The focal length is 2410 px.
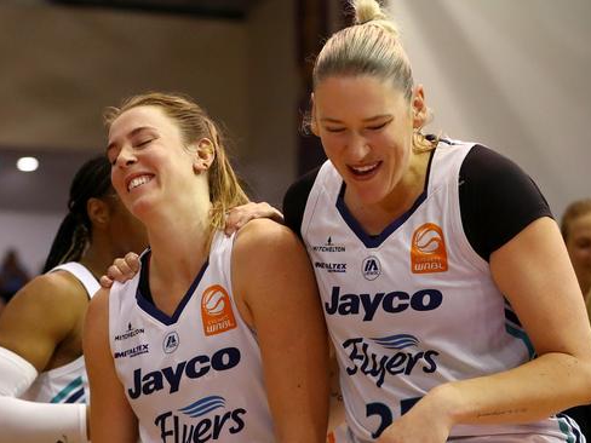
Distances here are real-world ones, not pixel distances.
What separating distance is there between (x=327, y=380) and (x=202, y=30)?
1442 cm

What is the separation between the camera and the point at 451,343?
4.40m

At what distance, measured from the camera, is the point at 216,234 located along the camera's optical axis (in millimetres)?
5160

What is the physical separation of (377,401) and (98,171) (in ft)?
8.54

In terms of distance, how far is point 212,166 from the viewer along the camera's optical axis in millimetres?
5469

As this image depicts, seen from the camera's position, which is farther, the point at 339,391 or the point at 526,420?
the point at 339,391

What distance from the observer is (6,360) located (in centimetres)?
632

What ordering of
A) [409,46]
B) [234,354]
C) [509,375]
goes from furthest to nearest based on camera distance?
[409,46]
[234,354]
[509,375]

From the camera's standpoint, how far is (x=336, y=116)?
4297 millimetres

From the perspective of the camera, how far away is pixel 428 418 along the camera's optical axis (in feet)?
13.0

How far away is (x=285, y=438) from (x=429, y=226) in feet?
1.84

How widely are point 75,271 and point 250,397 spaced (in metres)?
1.77

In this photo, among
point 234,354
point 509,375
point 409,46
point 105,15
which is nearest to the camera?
point 509,375

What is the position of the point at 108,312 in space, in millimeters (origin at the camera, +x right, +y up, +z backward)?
(-416, -203, -5351)

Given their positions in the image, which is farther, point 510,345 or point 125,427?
point 125,427

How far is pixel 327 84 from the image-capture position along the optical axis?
14.3 ft

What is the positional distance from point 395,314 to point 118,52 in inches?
560

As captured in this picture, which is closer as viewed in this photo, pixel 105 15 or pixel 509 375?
pixel 509 375

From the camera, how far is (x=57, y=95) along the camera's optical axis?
60.3ft

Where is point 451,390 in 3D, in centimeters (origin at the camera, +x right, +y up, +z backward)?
(26, -28, -405)

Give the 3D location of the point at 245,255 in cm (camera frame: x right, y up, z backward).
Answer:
(-10, -7, -487)

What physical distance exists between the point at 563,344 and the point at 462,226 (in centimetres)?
31

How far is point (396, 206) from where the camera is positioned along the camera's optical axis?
4.54 meters
